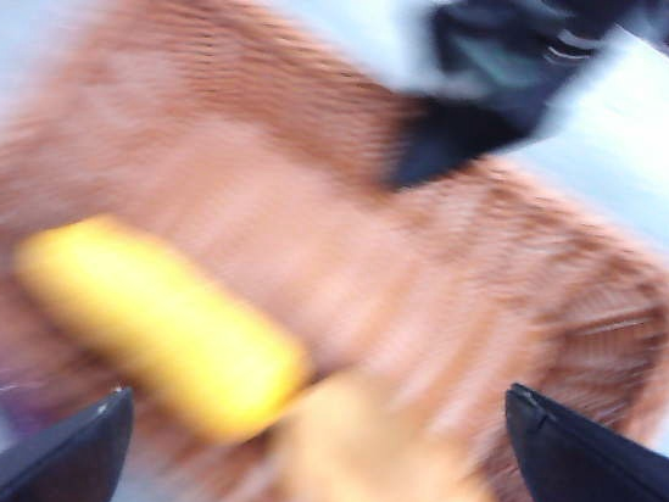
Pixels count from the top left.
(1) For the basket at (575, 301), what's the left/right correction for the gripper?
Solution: 13.1 cm right
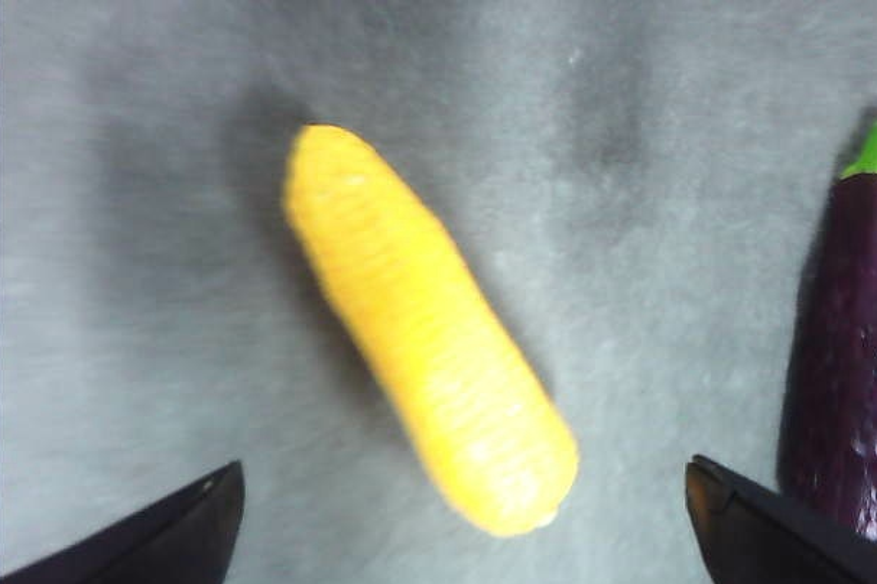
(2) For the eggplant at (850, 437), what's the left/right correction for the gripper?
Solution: 13.5 cm right
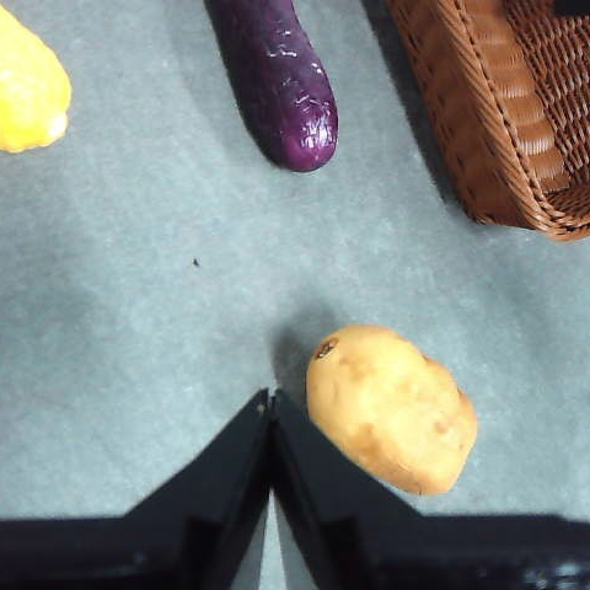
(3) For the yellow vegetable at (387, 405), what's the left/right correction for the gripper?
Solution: 4.9 cm right
